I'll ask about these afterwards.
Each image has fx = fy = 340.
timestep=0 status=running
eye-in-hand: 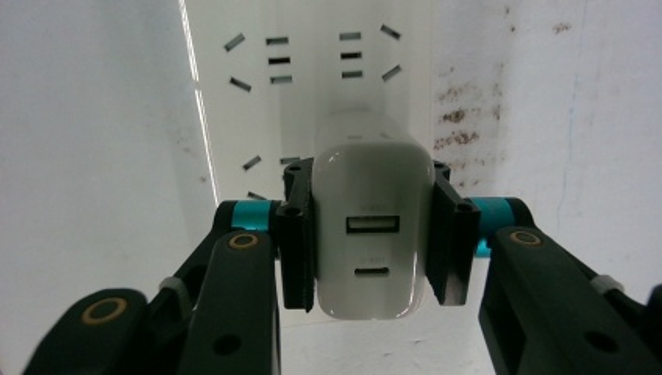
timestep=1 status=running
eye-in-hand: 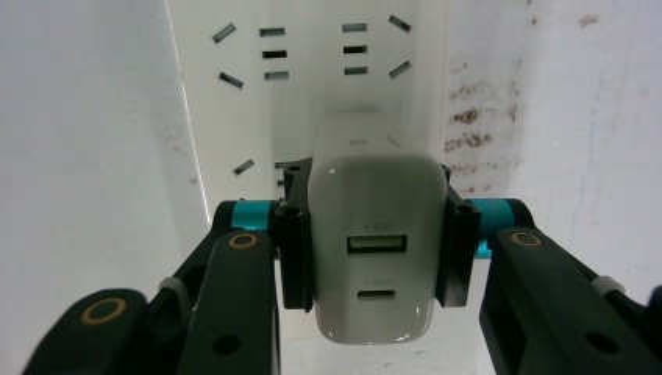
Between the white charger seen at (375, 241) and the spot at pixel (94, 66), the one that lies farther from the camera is the spot at pixel (94, 66).
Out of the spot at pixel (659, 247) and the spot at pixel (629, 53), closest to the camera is the spot at pixel (629, 53).
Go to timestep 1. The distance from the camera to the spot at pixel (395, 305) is 9 centimeters.
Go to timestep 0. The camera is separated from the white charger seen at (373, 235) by 9 centimeters.
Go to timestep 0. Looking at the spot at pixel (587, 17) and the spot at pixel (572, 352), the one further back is the spot at pixel (587, 17).
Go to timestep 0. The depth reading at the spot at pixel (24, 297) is 16 centimeters.
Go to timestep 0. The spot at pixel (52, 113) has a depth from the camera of 14 centimeters.
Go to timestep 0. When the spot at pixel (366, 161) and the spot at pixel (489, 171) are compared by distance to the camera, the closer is the spot at pixel (366, 161).
